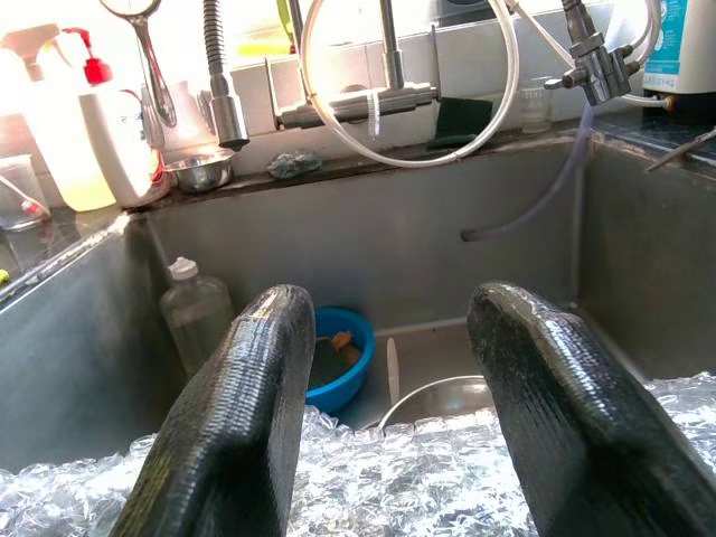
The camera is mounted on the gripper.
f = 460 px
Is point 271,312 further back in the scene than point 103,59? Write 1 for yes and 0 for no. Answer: 0
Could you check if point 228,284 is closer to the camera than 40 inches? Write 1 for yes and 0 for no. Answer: 1
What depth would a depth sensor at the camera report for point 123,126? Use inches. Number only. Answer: 19.4
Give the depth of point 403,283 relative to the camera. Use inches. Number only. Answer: 22.5
